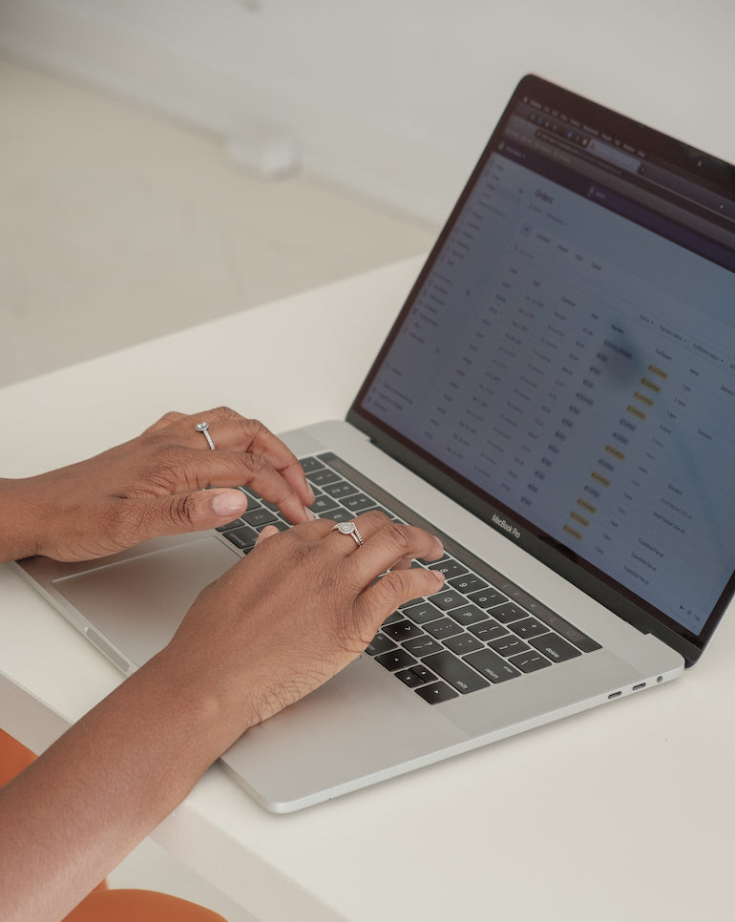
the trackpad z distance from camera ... 99.3 cm
